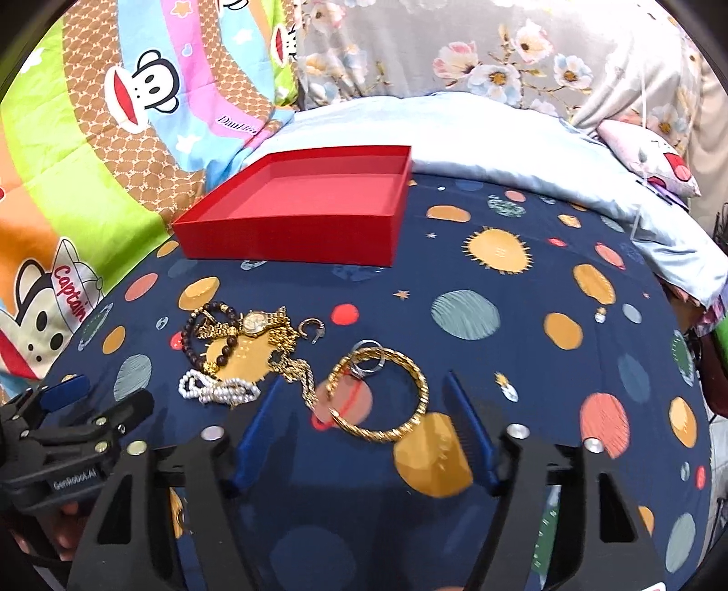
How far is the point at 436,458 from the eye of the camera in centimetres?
12.7

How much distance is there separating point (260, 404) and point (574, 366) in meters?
0.193

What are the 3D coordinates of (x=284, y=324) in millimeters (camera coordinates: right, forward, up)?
(-59, 199, -14)

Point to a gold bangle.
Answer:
(386, 394)

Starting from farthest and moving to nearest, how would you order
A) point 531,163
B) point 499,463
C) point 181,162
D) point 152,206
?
point 181,162 → point 531,163 → point 152,206 → point 499,463

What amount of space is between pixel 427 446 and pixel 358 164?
1.287ft

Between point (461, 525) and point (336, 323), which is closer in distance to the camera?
point (461, 525)

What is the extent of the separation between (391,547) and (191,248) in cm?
32.0

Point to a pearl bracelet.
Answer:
(219,390)

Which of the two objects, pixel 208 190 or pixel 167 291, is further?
pixel 208 190

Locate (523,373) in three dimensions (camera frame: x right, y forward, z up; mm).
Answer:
(100, 156, -43)

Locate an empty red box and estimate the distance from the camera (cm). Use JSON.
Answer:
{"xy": [295, 200], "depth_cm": 35.5}

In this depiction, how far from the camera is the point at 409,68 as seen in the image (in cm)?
81.0

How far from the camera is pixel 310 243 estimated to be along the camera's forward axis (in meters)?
0.233

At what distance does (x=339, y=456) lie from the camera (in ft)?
0.434

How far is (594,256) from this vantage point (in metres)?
0.241

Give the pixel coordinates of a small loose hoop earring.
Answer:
(313,328)

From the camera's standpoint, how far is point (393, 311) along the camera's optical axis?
7.91 inches

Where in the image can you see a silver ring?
(368, 358)

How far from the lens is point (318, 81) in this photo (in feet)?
2.965

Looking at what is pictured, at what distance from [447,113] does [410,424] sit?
97.8cm

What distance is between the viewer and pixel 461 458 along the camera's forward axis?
0.411 ft

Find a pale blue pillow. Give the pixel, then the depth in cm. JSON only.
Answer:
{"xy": [501, 149], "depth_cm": 42.7}
